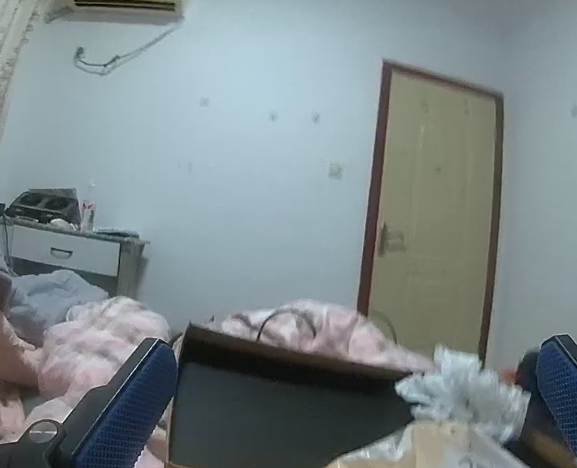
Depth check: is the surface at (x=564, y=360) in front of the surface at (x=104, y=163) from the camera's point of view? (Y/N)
Y
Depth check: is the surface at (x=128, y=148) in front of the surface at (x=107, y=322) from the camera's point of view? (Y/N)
N
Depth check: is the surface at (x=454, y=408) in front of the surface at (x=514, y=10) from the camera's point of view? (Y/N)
Y
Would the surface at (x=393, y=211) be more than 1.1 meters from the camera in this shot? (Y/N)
Y
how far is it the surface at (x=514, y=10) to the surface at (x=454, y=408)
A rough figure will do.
Looks like 3.1 meters.
